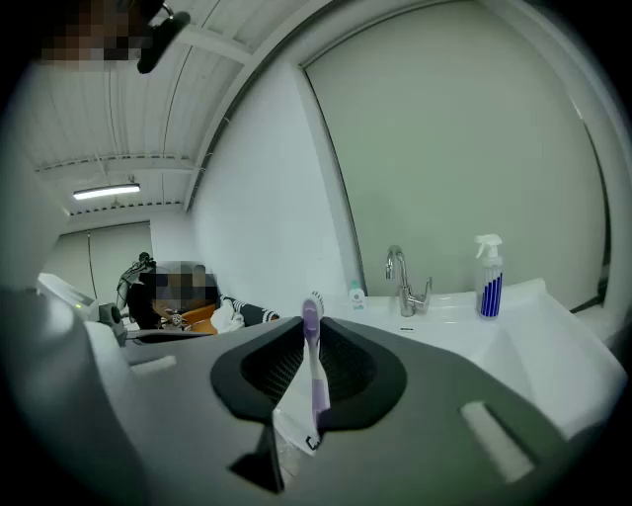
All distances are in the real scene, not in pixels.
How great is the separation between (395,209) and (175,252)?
4.786 m

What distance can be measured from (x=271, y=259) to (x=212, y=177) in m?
1.791

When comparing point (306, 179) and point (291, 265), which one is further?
point (291, 265)

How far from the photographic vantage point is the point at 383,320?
1.564ft

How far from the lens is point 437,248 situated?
539 mm

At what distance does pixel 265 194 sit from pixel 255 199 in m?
0.145

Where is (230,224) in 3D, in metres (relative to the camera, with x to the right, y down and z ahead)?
(-0.909, -0.265, 1.477)

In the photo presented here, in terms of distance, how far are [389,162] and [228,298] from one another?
2221 millimetres

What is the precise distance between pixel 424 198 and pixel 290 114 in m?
0.896

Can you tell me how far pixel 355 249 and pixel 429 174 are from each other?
511mm

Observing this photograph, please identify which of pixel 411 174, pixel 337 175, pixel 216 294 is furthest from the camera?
pixel 216 294

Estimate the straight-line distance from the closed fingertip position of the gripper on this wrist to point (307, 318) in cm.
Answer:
0.2

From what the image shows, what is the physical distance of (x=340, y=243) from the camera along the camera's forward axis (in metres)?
0.687

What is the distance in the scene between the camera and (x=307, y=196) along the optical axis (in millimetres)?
744

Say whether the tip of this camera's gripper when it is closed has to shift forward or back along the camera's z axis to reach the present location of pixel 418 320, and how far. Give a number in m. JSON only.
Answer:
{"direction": "forward", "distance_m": 0.301}

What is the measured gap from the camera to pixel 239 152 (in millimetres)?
1199

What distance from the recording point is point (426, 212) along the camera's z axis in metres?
0.552

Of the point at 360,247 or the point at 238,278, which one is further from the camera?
the point at 238,278

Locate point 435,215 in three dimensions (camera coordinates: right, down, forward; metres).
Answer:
(0.515, -0.143, 0.527)

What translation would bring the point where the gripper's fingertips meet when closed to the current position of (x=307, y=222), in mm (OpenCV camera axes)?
(-31, -192, 664)

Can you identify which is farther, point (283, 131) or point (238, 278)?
point (238, 278)

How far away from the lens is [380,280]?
2.370 feet

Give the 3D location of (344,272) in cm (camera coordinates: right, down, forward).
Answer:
(13.4, 10.5, 67.4)

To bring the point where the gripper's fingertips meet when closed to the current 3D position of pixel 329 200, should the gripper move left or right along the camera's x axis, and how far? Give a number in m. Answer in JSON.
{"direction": "right", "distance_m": 0.074}

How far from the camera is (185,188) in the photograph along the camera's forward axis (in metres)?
2.724

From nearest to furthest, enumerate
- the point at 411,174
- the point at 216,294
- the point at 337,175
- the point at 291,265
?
the point at 411,174 < the point at 337,175 < the point at 291,265 < the point at 216,294

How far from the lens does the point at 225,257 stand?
5.675 feet
